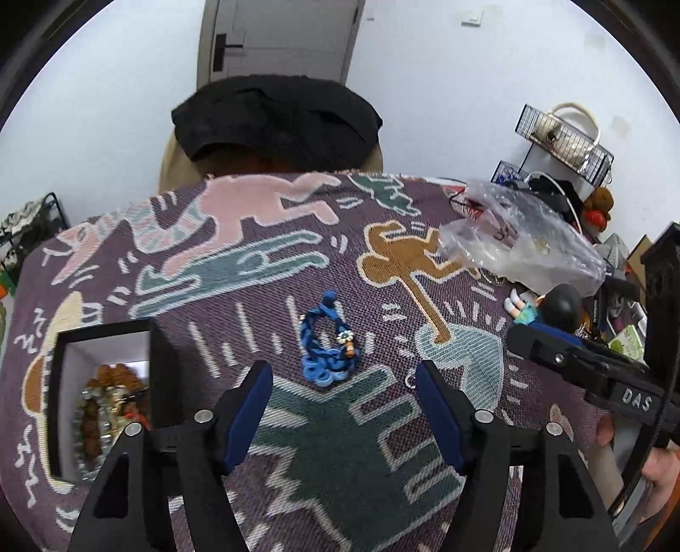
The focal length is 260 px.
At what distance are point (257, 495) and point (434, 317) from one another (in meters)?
0.23

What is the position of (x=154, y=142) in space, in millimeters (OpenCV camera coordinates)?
(-1056, -863, 999)

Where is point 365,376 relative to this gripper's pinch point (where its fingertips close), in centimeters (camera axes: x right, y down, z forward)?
(1.9, 3.3, 8.2)

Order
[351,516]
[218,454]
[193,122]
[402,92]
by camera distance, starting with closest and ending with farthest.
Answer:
[218,454] → [351,516] → [193,122] → [402,92]

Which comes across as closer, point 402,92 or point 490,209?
point 490,209

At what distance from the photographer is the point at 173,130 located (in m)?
0.38

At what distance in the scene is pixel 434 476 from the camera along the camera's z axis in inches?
6.37

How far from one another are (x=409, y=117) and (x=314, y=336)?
1172 millimetres

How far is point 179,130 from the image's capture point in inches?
14.45

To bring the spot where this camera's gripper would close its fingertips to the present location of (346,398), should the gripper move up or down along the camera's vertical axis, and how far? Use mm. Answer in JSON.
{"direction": "down", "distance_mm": 47}

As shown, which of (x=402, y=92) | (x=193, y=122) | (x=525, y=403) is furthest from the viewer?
(x=402, y=92)

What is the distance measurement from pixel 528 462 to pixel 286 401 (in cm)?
16.9

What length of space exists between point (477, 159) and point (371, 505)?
1.00 m

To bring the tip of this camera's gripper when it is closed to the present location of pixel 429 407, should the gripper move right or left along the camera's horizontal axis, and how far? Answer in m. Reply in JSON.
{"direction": "right", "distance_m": 0.035}

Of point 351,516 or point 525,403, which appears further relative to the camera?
point 525,403

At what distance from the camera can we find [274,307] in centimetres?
24.0

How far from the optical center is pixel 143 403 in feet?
0.46

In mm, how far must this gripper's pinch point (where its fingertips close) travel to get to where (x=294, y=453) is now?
91

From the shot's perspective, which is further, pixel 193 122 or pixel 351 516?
pixel 193 122

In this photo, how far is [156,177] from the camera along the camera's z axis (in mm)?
1165

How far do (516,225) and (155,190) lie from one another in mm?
1769

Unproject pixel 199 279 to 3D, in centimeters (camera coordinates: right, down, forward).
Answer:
(-14.9, -1.6, 24.3)

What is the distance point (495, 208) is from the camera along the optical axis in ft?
1.09

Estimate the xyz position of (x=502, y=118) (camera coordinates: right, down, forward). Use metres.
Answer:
(0.535, -0.593, 0.602)

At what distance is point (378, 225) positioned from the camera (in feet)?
1.16

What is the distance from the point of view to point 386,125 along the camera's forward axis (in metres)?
1.11

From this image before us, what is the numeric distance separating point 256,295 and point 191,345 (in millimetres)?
81
